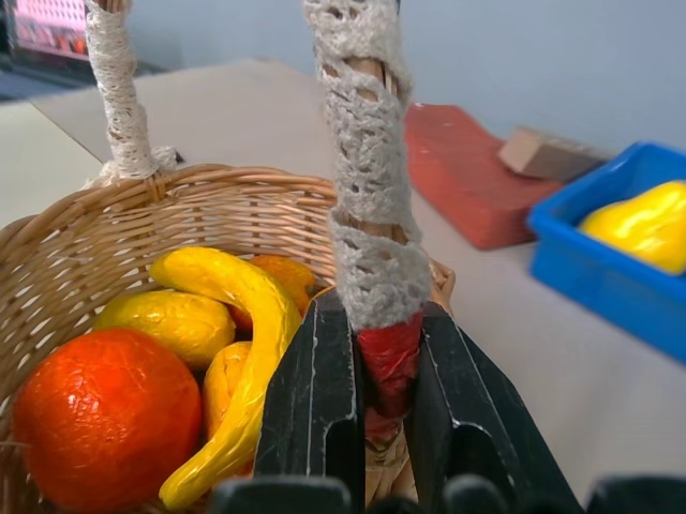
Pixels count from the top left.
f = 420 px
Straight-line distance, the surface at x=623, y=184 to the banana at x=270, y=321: 39.2 cm.
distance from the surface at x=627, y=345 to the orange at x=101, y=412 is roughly 31.8 cm
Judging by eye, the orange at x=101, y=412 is 15.1 cm from the camera.
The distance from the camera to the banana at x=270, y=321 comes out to 18.4 cm.
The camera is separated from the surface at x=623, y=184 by 40.8 cm.
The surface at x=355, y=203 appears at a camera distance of 6.4 cm.
